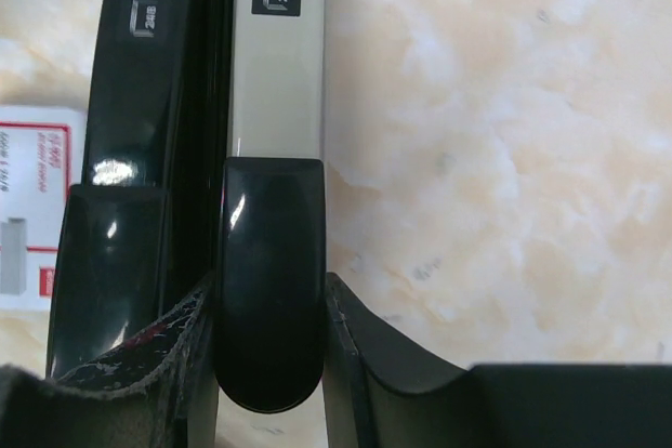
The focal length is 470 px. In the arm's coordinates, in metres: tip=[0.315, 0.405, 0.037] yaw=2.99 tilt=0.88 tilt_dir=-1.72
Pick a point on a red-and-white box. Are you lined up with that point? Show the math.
Red-and-white box: at (28, 136)
Going straight down, the gripper lands at: (275, 279)
Error right in the image ≈ -0.082 m
Error up in the image ≈ 0.045 m
Image right, in the arm's axes = (cos(yaw), sin(yaw)) = (cos(2.99), sin(2.99)) = (-0.989, 0.151)
Image up, in the arm's axes = (-sin(yaw), cos(yaw)) = (-0.151, -0.989)
Move = error right * image right + error up * image up = -0.082 * (-0.989, 0.151) + 0.045 * (-0.151, -0.989) = (0.074, -0.057) m
New position = tip + move = (0.315, 0.405) + (0.074, -0.057) = (0.389, 0.348) m
Distance to move = sqrt(0.074^2 + (-0.057)^2) = 0.093 m
Lined up (within 0.02 m)? 0.093 >= 0.02, so no
